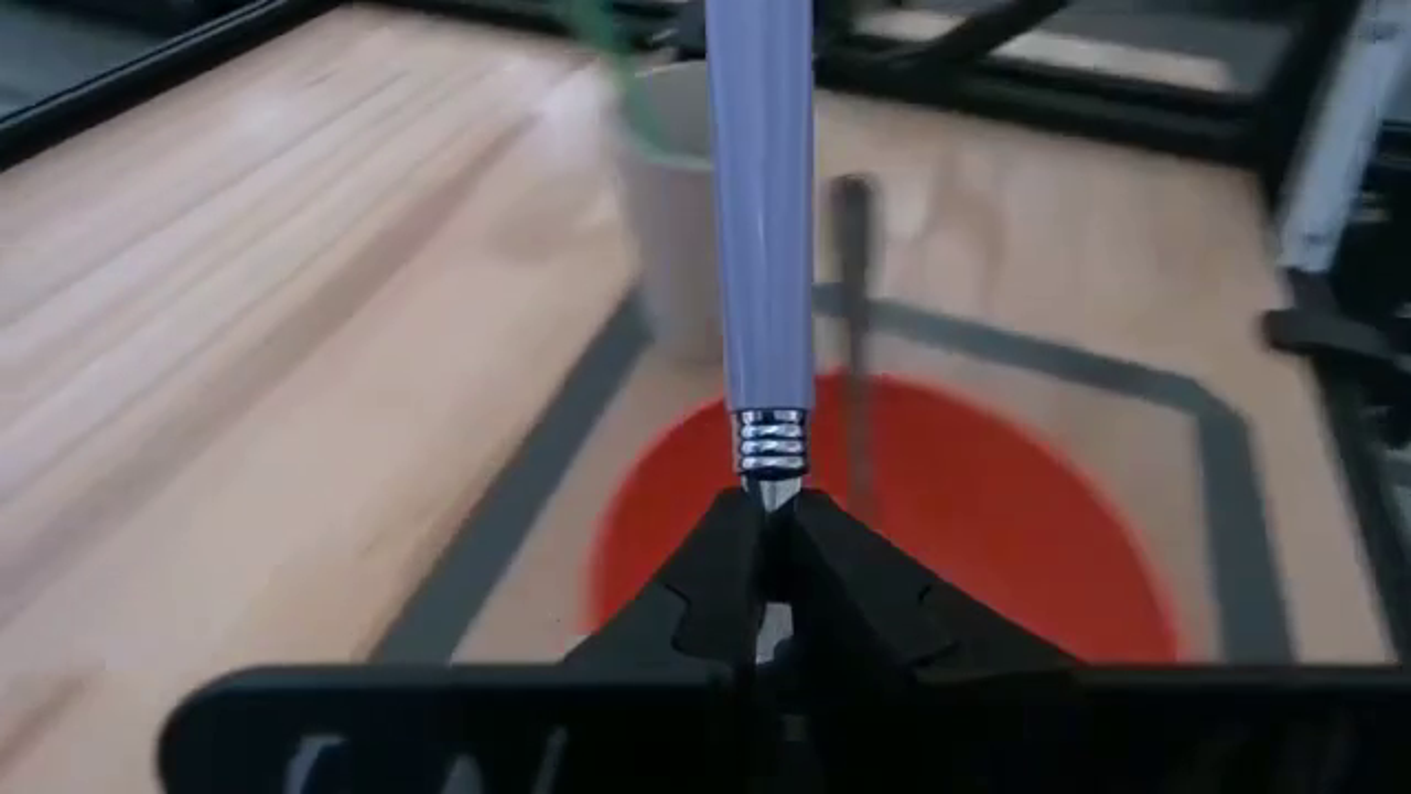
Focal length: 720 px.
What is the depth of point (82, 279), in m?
0.36
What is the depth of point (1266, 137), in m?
0.46
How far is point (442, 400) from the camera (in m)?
0.31
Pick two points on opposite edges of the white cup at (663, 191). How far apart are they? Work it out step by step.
True span ≈ 12.4 cm
Edge pixels: (657, 66), (673, 356)
Span in the image = √((673 − 657)² + (356 − 66)²) = 290 px
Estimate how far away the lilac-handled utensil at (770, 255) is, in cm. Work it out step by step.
True span ≈ 1.4 cm
Edge pixels: (719, 255), (812, 255)
Span in the image = 812 − 719 = 93 px
Depth = focal length × true span / span in the image = 720 × 1.4 / 93 = 10.8 cm
